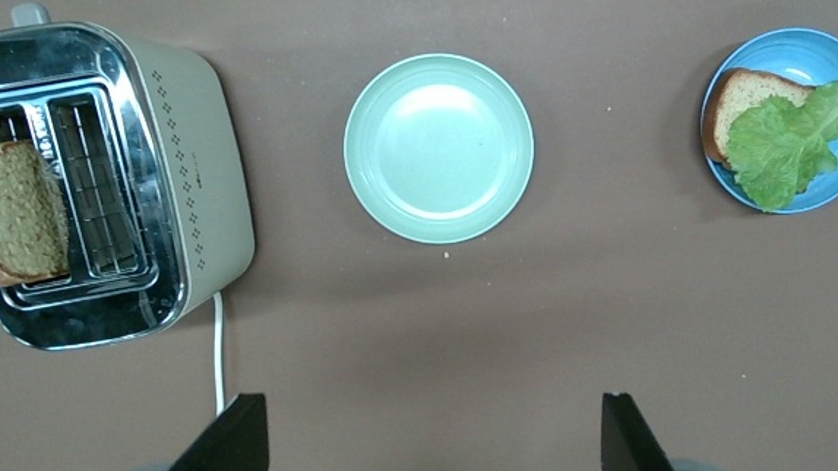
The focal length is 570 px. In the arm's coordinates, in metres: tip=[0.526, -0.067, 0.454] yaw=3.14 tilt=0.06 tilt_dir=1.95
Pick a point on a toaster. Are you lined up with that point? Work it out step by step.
Toaster: pixel (125, 117)
Spot straight below the gripper: (454, 188)
Error right in the image ≈ -0.243 m
Error up in the image ≈ 0.085 m
Image right, in the arm's axes = (cos(yaw), sin(yaw)) = (cos(3.14), sin(3.14)) = (-1.000, 0.002)
Image up, in the arm's axes = (-sin(yaw), cos(yaw)) = (-0.002, -1.000)
Move = error right · image right + error up · image up = -0.243 · (-1.000, 0.002) + 0.085 · (-0.002, -1.000) = (0.243, -0.085) m
New position = tip + move = (0.526, -0.067) + (0.243, -0.085) = (0.769, -0.152) m
Distance to move = √(0.243² + (-0.085)²) = 0.257 m
Lined up (within 0.02 m)? 0.257 ≥ 0.02, so no
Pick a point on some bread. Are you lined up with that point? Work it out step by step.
Bread: pixel (34, 227)
Spot straight below the gripper: (454, 188)
Error right in the image ≈ -0.316 m
Error up in the image ≈ 0.004 m
Image right, in the arm's axes = (cos(yaw), sin(yaw)) = (cos(3.14), sin(3.14)) = (-1.000, 0.002)
Image up, in the arm's axes = (-sin(yaw), cos(yaw)) = (-0.002, -1.000)
Move = error right · image right + error up · image up = -0.316 · (-1.000, 0.002) + 0.004 · (-0.002, -1.000) = (0.316, -0.005) m
New position = tip + move = (0.526, -0.067) + (0.316, -0.005) = (0.842, -0.072) m
Distance to move = √(0.316² + (-0.005)²) = 0.316 m
Lined up (within 0.02 m)? 0.316 ≥ 0.02, so no
